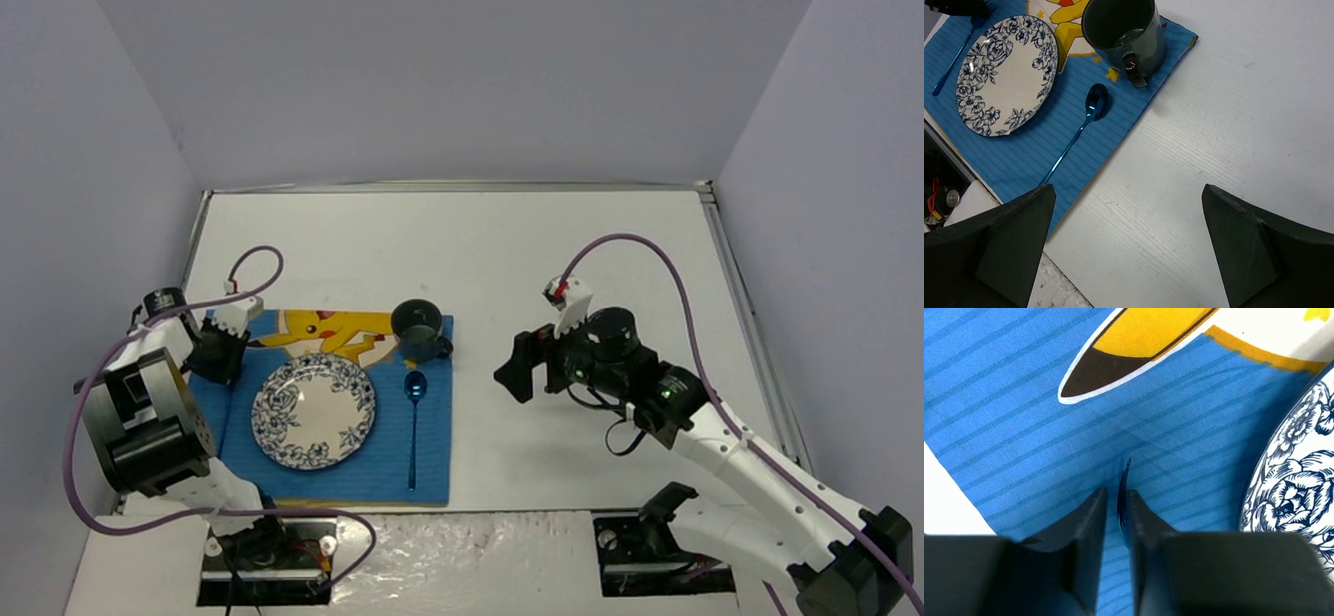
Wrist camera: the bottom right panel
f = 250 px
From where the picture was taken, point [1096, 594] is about 108 mm away.
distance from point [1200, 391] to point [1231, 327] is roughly 31 mm
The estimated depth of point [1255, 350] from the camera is 117 mm.
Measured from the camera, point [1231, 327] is 114 mm away.
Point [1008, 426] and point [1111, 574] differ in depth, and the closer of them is point [1008, 426].
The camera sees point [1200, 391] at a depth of 125 mm.
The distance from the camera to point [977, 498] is 151 mm.
